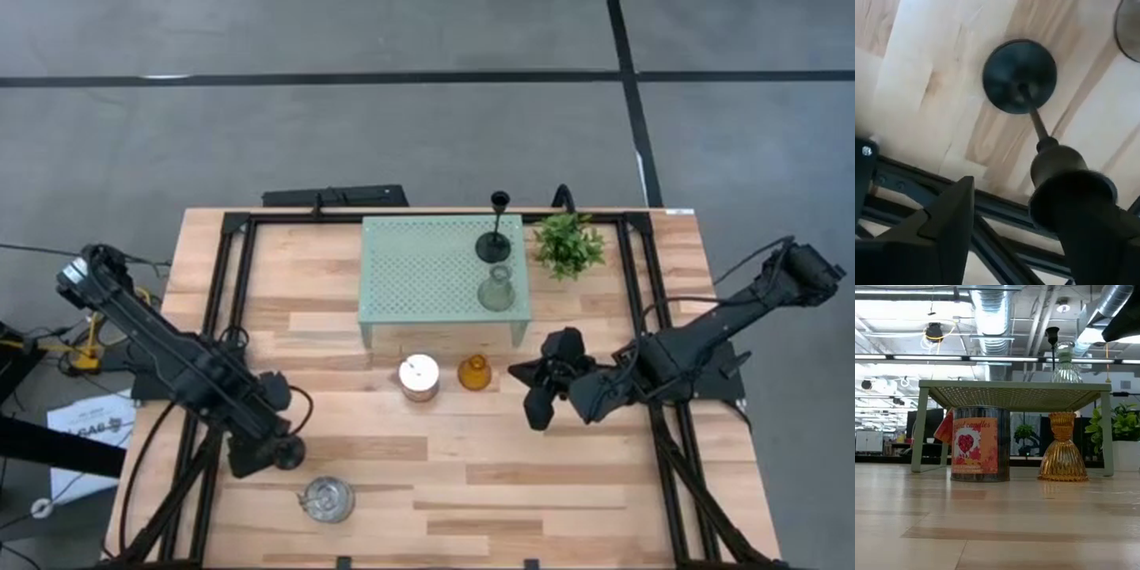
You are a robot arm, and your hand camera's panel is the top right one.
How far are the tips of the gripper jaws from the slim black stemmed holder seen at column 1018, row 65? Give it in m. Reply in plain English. The straight-line distance between the gripper tips and the slim black stemmed holder seen at column 1018, row 65 is 0.149 metres.
